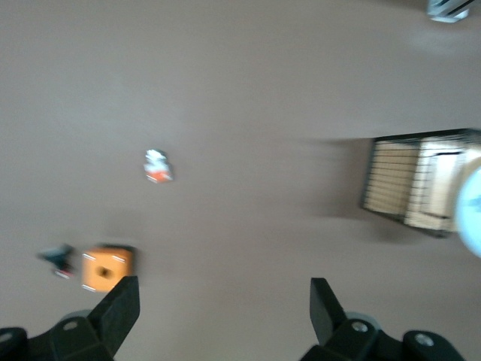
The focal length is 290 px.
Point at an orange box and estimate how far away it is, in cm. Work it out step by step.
Location: (106, 263)
Endpoints: (83, 269), (132, 269)
Apparent size = 132 - 83 = 49 px
Physical size ≈ 9.5 cm
Distance = focal length * physical size / apparent size = 290 * 9.5 / 49 = 56.2 cm
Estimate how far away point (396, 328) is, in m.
0.69
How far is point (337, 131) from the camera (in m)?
0.63
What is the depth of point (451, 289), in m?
0.69
